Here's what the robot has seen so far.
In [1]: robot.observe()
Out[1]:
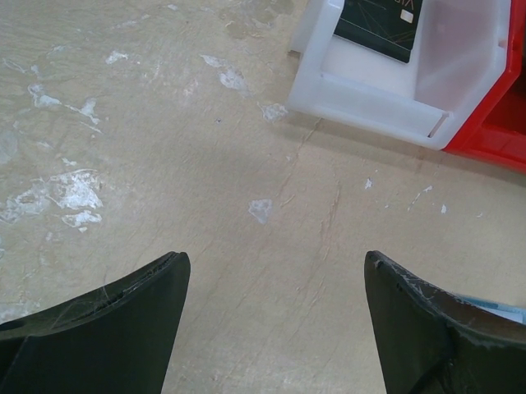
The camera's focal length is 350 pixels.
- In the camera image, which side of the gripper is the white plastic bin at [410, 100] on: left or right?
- Right
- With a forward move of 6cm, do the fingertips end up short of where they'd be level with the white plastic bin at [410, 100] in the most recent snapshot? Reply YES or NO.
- YES
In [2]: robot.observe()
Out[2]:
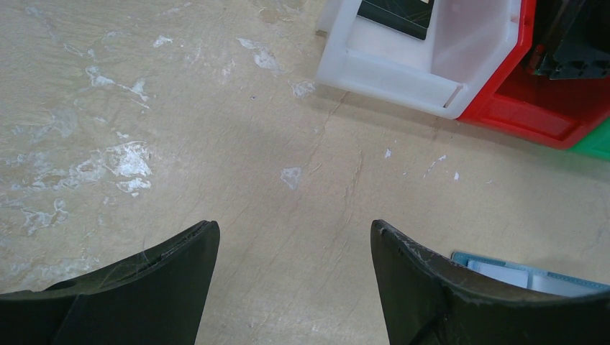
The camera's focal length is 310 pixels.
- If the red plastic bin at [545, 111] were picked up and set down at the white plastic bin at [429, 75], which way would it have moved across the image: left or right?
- Left
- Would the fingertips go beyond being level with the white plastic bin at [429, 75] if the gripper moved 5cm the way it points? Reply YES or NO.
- NO
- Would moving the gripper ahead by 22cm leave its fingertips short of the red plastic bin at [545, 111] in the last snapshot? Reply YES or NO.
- NO
